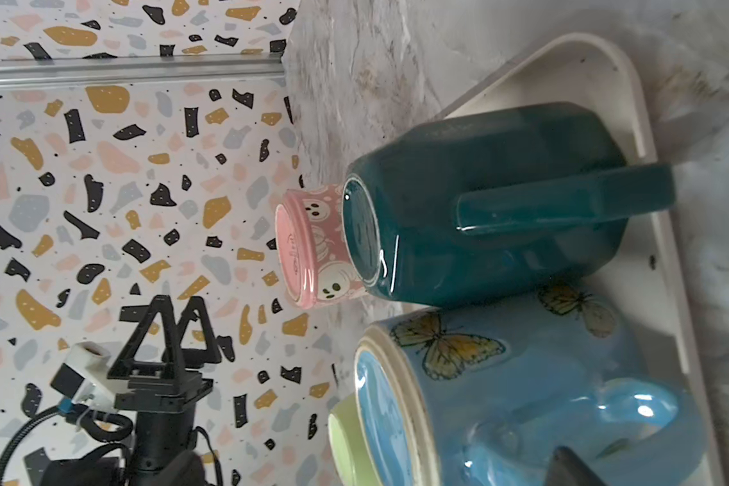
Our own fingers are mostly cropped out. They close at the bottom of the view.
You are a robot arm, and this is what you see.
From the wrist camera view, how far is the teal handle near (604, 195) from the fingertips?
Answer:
That's about 10.7 cm.
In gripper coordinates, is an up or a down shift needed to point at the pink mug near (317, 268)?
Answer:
For pointing at the pink mug near (317, 268), the required vertical shift in the tool frame is down.
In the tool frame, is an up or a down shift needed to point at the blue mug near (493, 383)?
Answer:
In the tool frame, the vertical direction toward the blue mug near (493, 383) is down.
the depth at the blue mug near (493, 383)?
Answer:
The blue mug near (493, 383) sits about 17.2 cm away.
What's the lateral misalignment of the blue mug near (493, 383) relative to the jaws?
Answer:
That's 4.9 cm right.
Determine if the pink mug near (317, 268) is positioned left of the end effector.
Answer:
yep
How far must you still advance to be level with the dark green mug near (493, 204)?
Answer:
About 7.9 cm.
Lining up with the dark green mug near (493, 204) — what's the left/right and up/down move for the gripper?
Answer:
Shift it 4.4 cm right and 2.4 cm up.
